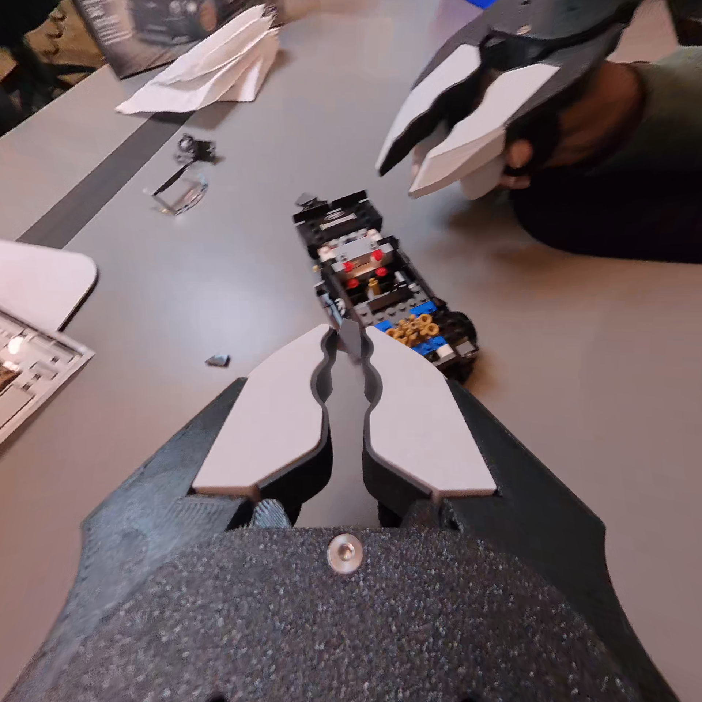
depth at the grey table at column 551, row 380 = 0.195m
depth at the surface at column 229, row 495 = 0.062m
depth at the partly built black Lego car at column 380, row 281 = 0.220m
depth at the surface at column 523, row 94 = 0.159m
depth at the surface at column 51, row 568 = 0.156m
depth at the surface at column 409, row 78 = 0.375m
